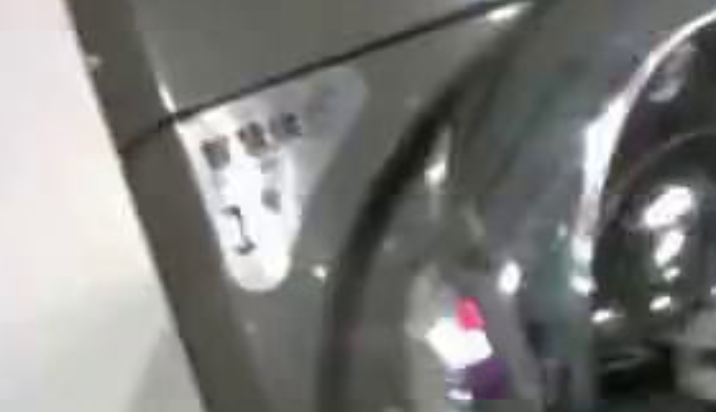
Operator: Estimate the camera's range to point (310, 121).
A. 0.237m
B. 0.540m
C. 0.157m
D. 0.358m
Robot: B
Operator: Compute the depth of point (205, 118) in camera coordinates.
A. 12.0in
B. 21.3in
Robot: B
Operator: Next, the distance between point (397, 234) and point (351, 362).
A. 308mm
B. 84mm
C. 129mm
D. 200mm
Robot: B
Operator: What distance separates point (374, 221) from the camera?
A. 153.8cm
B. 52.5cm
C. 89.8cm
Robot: B
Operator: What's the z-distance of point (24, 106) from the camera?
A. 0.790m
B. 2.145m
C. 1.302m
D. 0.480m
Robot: C
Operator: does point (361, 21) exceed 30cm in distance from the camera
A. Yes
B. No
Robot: A
